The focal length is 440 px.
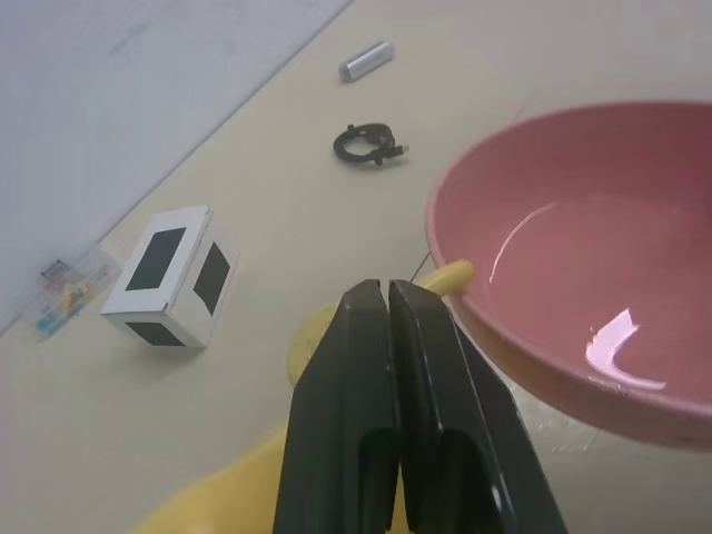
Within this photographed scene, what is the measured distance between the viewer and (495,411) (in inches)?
2.43

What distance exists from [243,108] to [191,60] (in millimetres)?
104

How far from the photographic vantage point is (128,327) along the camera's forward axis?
38.1cm

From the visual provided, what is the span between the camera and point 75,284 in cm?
52.6

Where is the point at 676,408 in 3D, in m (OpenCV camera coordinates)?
(0.076, 0.033, 0.103)

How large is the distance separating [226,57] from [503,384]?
27.11 inches

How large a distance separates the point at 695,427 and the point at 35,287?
63.7 cm

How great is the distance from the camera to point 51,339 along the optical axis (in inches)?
18.84

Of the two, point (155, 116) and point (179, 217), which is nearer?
point (179, 217)

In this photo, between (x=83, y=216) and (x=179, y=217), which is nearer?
(x=179, y=217)

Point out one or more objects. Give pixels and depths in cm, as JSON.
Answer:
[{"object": "pump nozzle", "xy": [451, 273], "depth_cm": 14.3}]

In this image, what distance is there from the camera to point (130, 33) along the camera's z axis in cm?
53.0

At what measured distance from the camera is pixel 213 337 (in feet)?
1.344

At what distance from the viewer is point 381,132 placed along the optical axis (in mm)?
473

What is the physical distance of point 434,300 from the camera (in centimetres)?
7.9

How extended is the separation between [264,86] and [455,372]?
728mm

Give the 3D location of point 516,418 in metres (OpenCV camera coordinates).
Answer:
(0.023, 0.021, 0.061)

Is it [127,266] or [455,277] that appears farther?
[127,266]
